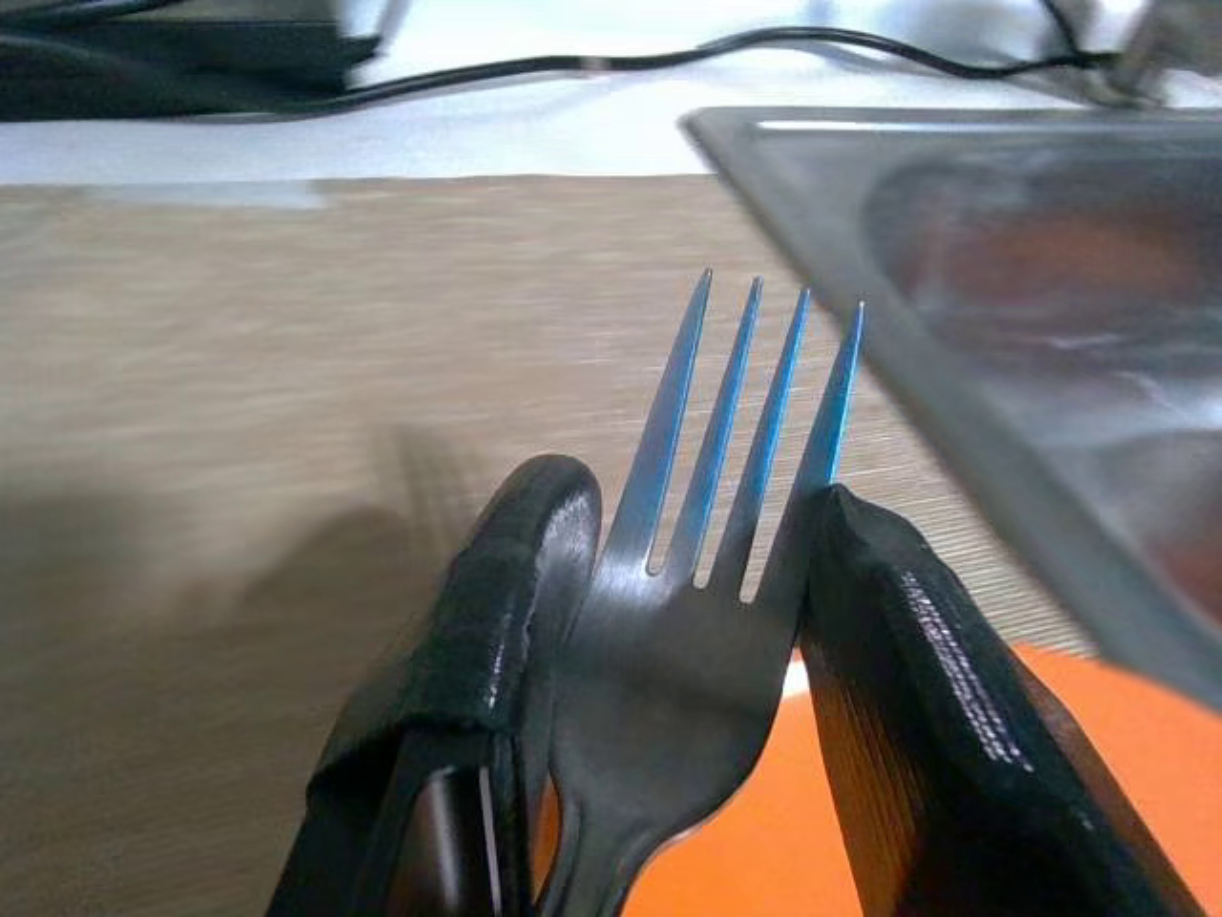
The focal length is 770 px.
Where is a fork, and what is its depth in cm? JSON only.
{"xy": [673, 677], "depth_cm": 9.3}
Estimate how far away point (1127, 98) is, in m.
0.421
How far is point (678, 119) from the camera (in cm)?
34.5
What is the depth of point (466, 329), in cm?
21.9
